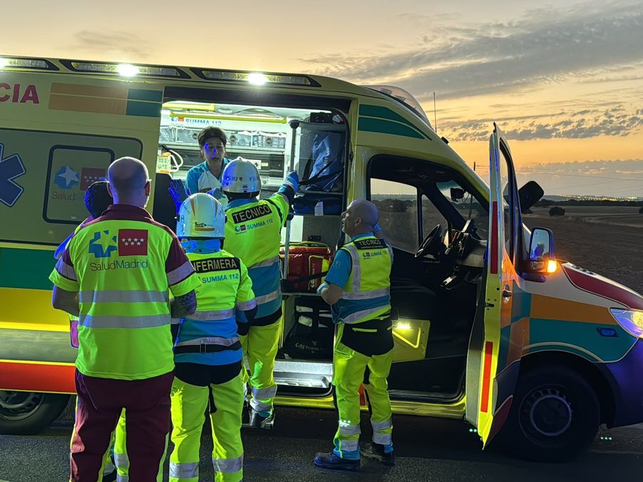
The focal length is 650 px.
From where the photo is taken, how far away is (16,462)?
388 centimetres

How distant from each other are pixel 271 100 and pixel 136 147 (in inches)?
38.0

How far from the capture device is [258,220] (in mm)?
4047

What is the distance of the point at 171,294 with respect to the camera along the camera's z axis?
9.32ft

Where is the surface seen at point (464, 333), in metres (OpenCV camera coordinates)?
(1.06, 0.69, 4.90)

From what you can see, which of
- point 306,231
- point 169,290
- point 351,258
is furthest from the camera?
point 306,231

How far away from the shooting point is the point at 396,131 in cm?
437

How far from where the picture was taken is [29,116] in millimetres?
4080

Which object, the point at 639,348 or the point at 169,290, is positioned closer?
the point at 169,290

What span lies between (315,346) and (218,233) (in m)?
2.31

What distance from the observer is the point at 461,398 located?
14.3 feet

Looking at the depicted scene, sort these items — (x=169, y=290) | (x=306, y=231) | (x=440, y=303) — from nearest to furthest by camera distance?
(x=169, y=290), (x=440, y=303), (x=306, y=231)

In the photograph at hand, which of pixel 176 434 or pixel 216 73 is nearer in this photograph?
pixel 176 434

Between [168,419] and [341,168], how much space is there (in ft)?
10.6

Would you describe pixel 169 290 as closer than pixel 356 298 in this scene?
Yes

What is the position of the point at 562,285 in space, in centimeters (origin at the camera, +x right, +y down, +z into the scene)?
(157, 29, 433)

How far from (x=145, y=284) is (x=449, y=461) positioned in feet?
8.53

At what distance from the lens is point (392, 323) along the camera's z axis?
442cm

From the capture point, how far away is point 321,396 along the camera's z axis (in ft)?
14.2

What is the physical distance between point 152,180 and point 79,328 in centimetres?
166

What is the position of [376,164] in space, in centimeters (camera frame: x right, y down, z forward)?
(41, -57, 487)

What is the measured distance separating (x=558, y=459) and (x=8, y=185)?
3.96 meters

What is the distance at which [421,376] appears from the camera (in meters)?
4.93
